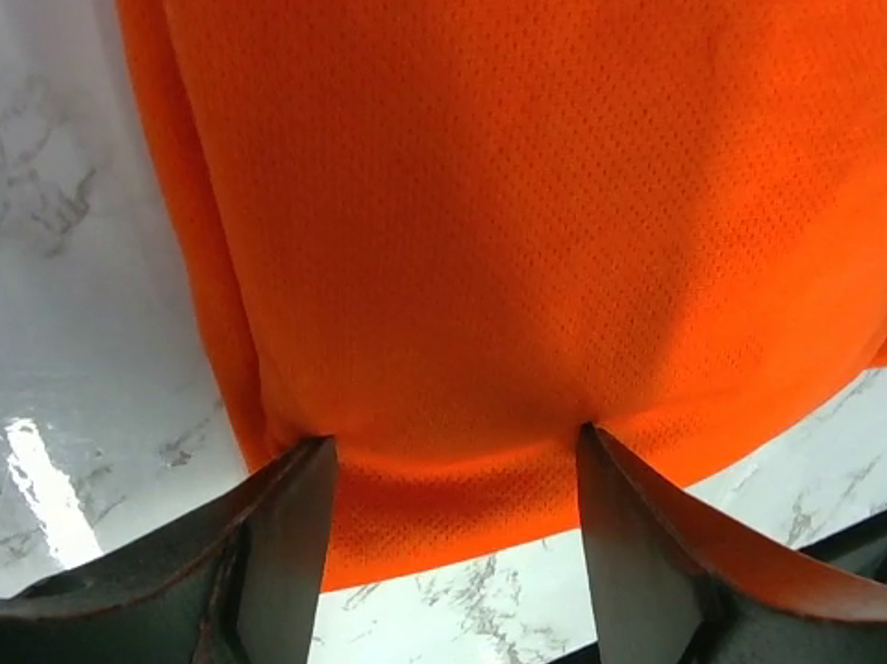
Project the fingertip-to-cloth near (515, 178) vector onto the approach axis: how long is it? (in cm) Format: JSON
Answer: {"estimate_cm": 1.7}
left/right distance from the fingertips to the cloth
(in cm) Format: JSON Count left as positive.
Answer: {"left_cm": -1.1}
